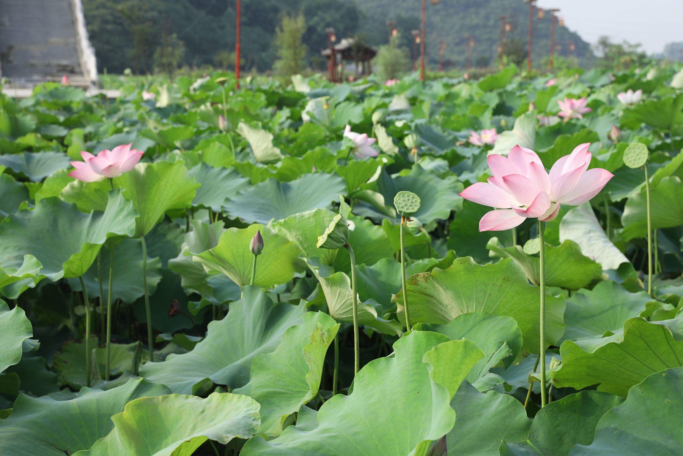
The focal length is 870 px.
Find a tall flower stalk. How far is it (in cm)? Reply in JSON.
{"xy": [536, 202], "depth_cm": 122.6}
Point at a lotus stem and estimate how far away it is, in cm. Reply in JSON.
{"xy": [542, 312], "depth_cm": 124.3}
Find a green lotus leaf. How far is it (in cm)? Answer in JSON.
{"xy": [483, 296], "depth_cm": 153.6}
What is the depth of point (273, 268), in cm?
173.6
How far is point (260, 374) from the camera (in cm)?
147.3
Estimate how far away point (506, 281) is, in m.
1.53
